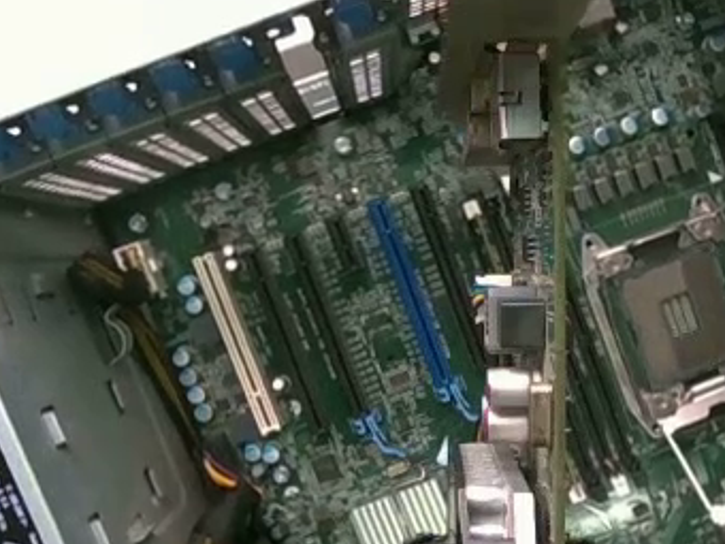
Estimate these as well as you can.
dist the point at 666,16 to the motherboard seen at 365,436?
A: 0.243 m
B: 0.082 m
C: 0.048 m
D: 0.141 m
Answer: A
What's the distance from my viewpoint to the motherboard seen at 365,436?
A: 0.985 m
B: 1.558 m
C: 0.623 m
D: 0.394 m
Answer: D
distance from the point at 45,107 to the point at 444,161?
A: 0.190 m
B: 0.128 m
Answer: A
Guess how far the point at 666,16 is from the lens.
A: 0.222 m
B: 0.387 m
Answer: B
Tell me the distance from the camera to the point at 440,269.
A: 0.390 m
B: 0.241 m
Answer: A
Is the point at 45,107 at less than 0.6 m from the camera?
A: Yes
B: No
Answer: A
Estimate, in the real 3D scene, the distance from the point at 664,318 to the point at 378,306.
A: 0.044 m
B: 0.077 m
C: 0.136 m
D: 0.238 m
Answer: C
